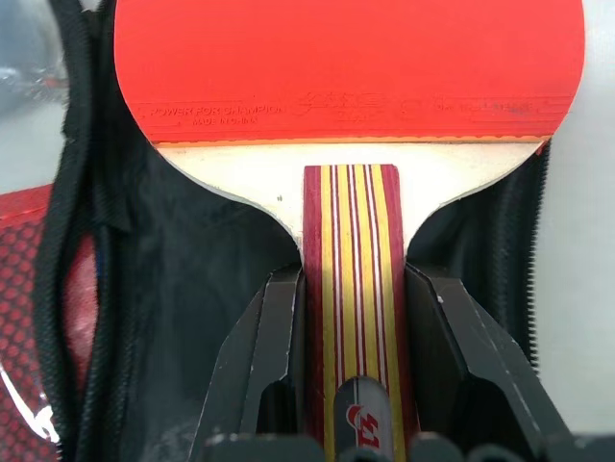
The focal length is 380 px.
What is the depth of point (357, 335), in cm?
8.0
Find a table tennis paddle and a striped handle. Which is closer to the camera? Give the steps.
Table tennis paddle: pixel (349, 117), depth ≈ 10.3 cm
Striped handle: pixel (361, 404), depth ≈ 7.8 cm
Depths: 7.8 < 10.3
Answer: striped handle
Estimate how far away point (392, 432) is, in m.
0.077
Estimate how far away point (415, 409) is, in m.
0.079
